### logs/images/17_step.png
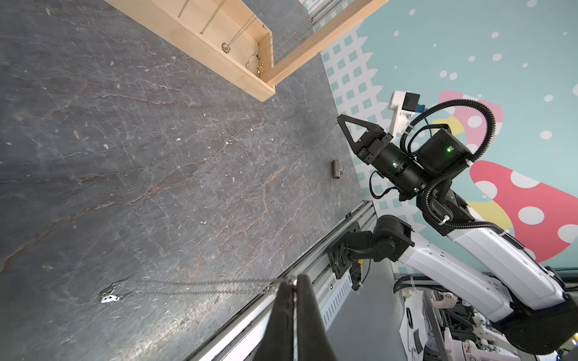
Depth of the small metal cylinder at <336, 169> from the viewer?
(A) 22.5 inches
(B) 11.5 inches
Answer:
(A) 22.5 inches
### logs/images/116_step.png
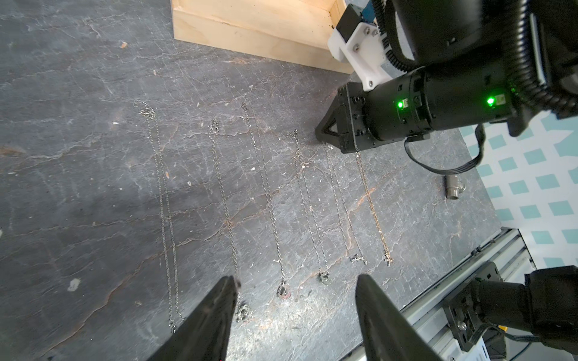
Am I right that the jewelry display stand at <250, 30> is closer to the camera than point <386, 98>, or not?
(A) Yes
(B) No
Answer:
(B) No
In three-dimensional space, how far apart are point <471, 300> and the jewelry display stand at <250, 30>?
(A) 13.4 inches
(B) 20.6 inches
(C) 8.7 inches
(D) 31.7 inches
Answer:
(B) 20.6 inches
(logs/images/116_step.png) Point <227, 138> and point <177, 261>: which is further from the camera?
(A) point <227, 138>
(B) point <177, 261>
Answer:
(A) point <227, 138>
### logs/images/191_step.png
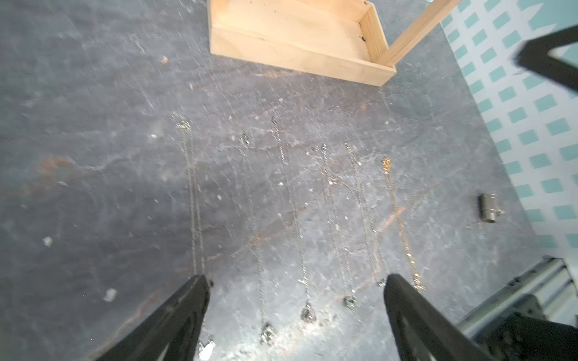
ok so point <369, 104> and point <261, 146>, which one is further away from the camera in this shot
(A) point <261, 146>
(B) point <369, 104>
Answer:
(B) point <369, 104>
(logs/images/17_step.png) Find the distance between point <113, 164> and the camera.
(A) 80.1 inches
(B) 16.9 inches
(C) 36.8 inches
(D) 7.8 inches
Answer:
(D) 7.8 inches
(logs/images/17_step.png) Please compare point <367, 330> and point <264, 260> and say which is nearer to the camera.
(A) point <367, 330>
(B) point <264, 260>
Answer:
(B) point <264, 260>
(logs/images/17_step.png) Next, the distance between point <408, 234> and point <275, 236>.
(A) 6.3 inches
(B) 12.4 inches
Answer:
(B) 12.4 inches
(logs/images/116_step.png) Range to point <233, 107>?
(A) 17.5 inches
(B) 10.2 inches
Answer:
(B) 10.2 inches
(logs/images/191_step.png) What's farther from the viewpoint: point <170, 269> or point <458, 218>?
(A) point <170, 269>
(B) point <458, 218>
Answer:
(B) point <458, 218>
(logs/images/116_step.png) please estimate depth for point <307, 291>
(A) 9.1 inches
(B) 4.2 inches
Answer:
(A) 9.1 inches
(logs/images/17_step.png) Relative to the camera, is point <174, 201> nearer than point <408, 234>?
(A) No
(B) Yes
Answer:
(B) Yes
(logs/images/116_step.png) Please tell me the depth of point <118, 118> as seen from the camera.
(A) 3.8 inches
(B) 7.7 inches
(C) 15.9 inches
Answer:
(B) 7.7 inches
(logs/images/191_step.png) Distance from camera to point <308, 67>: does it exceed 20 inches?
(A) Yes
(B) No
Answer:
(B) No
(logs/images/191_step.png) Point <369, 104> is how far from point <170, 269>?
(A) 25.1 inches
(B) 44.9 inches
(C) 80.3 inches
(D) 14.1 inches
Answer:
(D) 14.1 inches
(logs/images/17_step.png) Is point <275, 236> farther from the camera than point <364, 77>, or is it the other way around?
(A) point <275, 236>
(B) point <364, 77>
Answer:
(B) point <364, 77>
